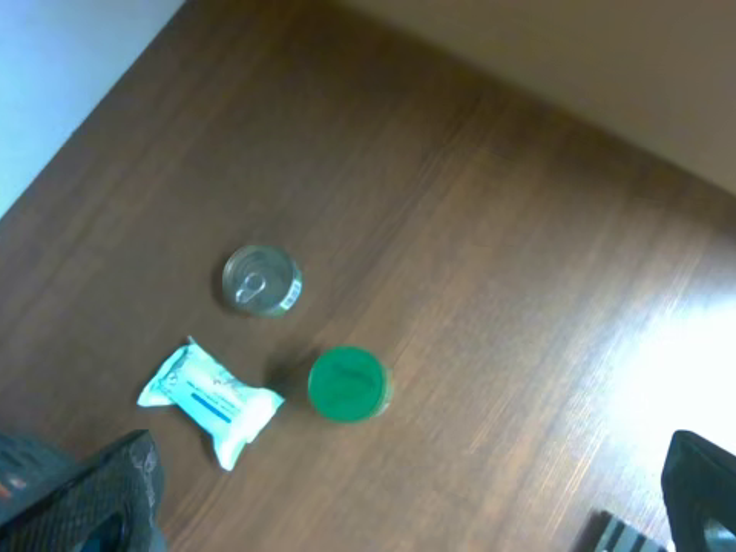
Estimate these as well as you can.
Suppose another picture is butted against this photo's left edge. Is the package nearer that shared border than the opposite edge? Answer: yes
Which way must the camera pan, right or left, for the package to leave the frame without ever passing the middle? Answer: right
